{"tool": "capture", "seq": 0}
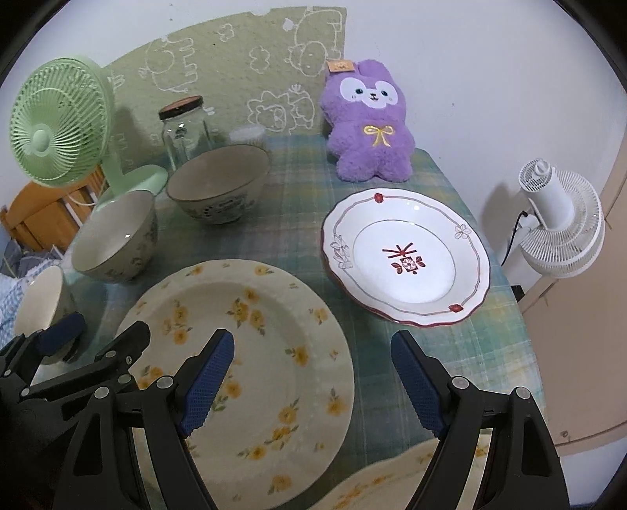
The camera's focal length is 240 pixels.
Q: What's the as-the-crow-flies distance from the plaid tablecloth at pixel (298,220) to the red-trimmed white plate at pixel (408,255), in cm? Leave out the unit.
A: 13.3
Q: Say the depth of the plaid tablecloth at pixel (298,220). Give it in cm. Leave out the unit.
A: 28.5
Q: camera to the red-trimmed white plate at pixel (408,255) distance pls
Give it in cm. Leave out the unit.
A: 24.1
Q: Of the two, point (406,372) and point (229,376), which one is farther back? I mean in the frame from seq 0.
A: point (229,376)
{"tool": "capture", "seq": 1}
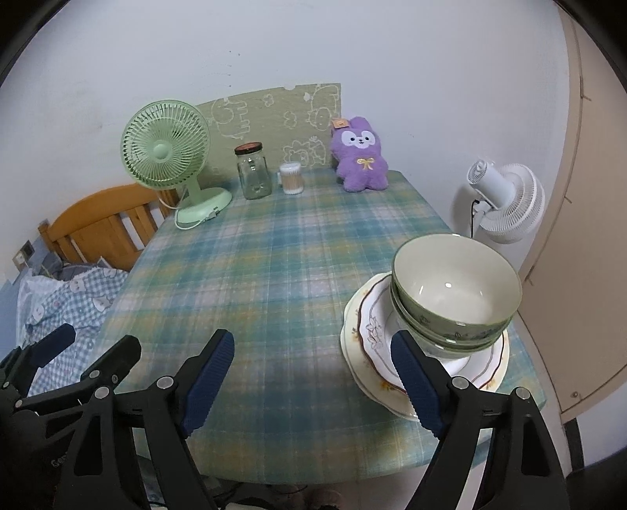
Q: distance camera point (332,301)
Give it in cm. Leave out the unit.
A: 34.0
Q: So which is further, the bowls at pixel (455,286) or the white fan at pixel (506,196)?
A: white fan
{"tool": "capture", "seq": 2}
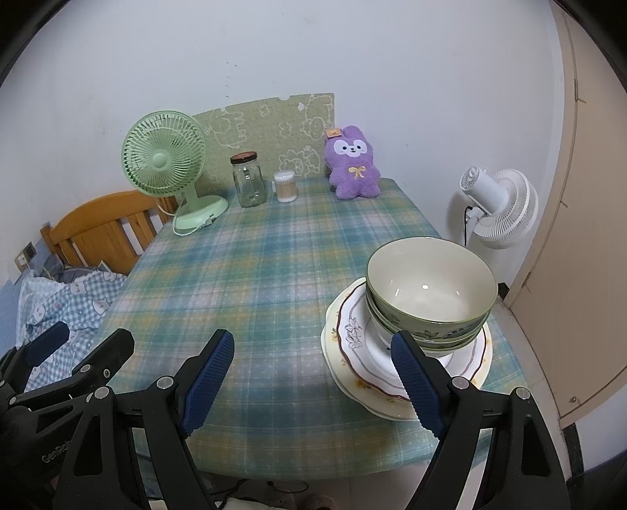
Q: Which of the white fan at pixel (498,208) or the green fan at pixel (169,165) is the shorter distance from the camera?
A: green fan
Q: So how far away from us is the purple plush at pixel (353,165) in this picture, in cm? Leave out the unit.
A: 57.4
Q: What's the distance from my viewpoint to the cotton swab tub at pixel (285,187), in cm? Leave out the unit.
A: 59.8
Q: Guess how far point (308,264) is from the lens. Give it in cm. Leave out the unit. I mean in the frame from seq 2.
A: 42.5
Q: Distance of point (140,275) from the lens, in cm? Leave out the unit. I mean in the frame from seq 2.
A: 44.3
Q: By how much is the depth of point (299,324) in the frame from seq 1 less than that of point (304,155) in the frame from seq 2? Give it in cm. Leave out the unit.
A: 35.8
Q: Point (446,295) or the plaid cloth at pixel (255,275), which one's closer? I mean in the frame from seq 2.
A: point (446,295)
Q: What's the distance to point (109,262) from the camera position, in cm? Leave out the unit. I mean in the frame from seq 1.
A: 82.2
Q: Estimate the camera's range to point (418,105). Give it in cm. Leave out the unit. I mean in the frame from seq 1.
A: 55.4
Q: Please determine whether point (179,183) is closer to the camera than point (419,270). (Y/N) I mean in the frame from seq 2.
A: N.
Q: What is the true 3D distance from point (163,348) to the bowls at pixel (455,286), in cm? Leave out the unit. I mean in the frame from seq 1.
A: 38.8
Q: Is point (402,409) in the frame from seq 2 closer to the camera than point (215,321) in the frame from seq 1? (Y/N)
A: Y.
